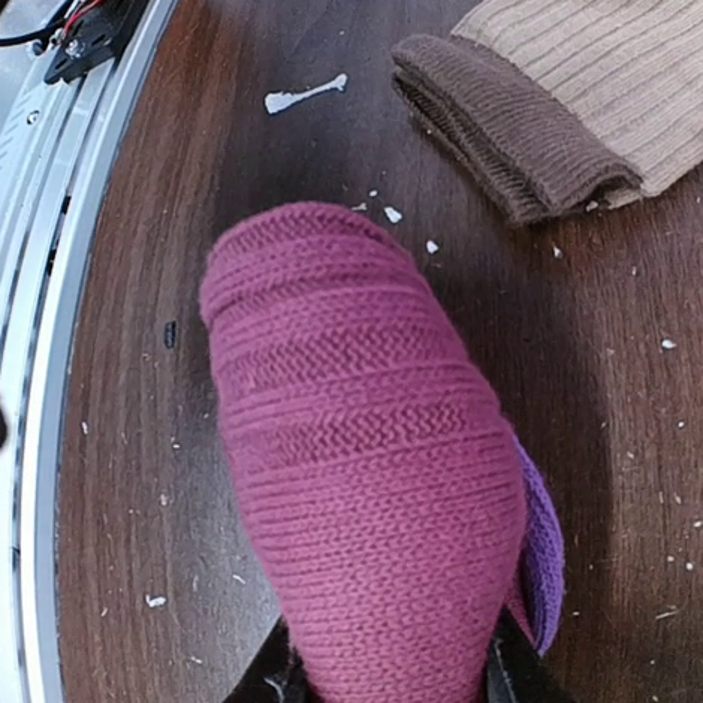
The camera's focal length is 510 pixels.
For the magenta sock at (371, 444) and the brown cuff at (537, 160) to be equally far from the camera by moving only the magenta sock at (371, 444), should the magenta sock at (371, 444) go away from the camera or toward the camera?
Answer:
away from the camera
A curtain drawn sideways across the camera's view hides the magenta sock at (371, 444) sooner than the tan sock at (578, 96). Was it drawn from the left or right?
Answer:
left
If the image were displayed upside down on a monitor, which of the brown cuff at (537, 160) or the magenta sock at (371, 444) would a viewer see further down the screen?
Answer:
the brown cuff
From the viewpoint of someone looking back toward the camera, is the tan sock at (578, 96) left of the magenta sock at (371, 444)?
Answer:
yes
Which of the brown cuff at (537, 160) or the magenta sock at (371, 444) would a ball rolled straight from the camera at constant speed take longer to hit, if aimed at each in turn?
Answer:
the brown cuff
